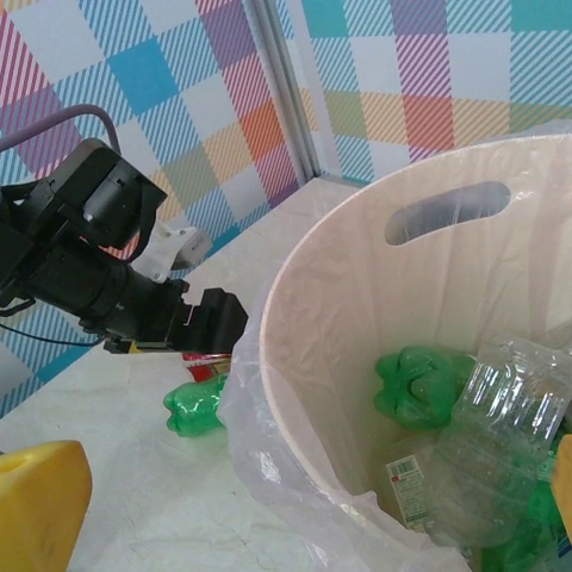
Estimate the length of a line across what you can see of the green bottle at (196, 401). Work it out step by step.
True size: about 5.8 cm
Endpoints: (192, 383), (205, 432)
Apparent size = sqrt((205 - 192)^2 + (432 - 383)^2) = 51 px
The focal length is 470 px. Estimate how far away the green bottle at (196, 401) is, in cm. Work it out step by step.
Distance = focal length * true size / apparent size = 470 * 5.8 / 51 = 53.5 cm
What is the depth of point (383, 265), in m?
0.324
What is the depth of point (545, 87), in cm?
58.0
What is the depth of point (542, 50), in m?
0.556
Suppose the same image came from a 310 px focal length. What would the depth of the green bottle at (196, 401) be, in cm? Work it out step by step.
Distance = focal length * true size / apparent size = 310 * 5.8 / 51 = 35.3 cm
